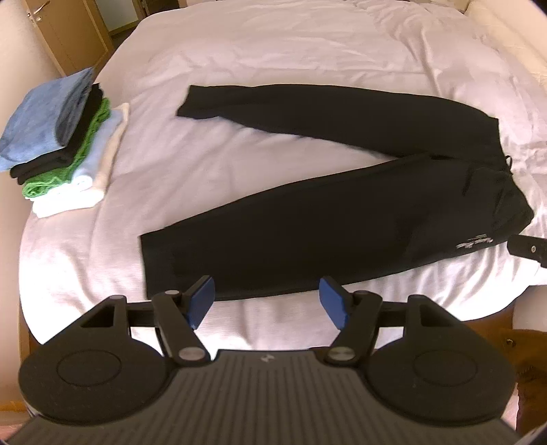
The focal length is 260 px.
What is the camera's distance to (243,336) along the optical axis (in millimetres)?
352

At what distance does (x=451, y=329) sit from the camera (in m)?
0.060

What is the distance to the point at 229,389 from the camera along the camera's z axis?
1.92 inches

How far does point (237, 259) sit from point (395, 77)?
2.123 feet

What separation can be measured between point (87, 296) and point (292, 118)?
20.93 inches

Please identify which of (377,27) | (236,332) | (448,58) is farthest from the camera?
(377,27)

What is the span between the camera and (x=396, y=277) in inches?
14.88

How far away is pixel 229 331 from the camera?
35.5 centimetres

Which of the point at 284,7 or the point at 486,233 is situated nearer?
the point at 486,233

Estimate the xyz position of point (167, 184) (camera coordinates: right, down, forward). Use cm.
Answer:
(-19.2, -6.7, 45.6)

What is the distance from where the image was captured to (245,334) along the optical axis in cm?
35.2

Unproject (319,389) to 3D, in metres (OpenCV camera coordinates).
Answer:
(0.012, 0.039, 0.048)

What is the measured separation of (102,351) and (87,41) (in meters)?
2.528

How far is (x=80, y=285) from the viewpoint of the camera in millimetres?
363

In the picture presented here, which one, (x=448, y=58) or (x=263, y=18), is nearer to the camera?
(x=448, y=58)

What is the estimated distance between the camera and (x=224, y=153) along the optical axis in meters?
0.481

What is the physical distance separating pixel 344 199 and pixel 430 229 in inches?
6.85
